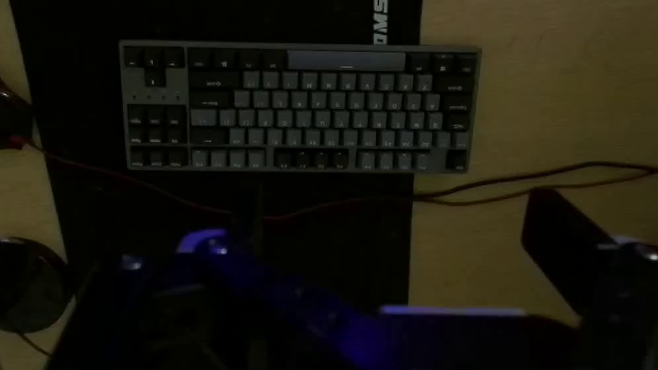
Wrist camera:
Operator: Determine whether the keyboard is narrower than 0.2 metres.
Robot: yes
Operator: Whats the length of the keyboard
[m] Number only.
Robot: 0.359
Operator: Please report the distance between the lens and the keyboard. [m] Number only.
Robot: 0.490
